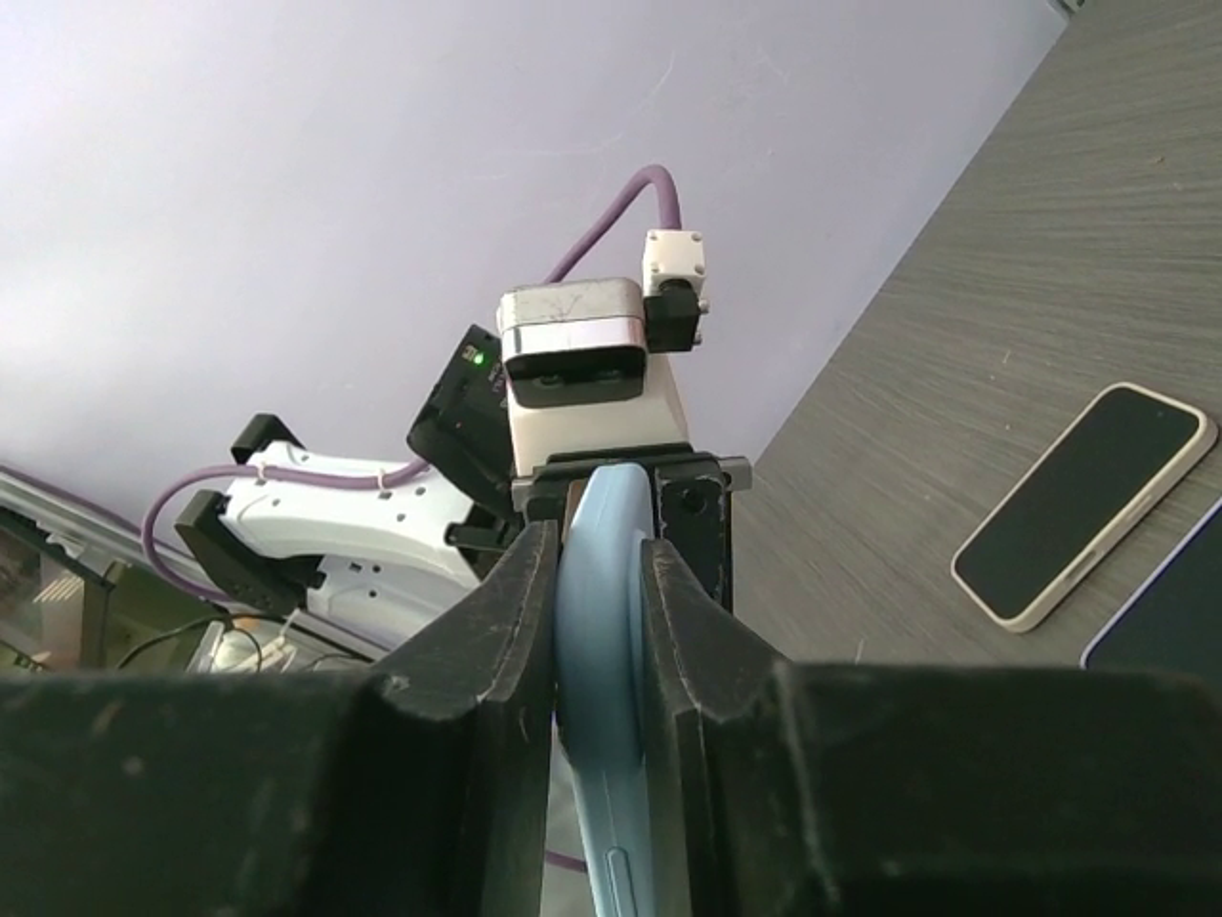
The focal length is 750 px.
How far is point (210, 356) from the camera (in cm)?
75.7
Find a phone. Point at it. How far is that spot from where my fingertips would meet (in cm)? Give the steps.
Where the fingertips would meet: pixel (599, 548), depth ~ 14.9 cm
Phone: pixel (1135, 440), depth ~ 40.2 cm
Forward = object depth - fingertip depth = 40.2 - 14.9 = 25.3 cm
Right of the fingertips ~ 28.6 cm
Down from the fingertips ~ -2.7 cm
Straight-line distance = sqrt(forward**2 + right**2 + down**2) = sqrt(25.3**2 + 28.6**2 + (-2.7)**2) = 38.3 cm
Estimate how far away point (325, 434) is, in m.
0.797
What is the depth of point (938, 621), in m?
0.472
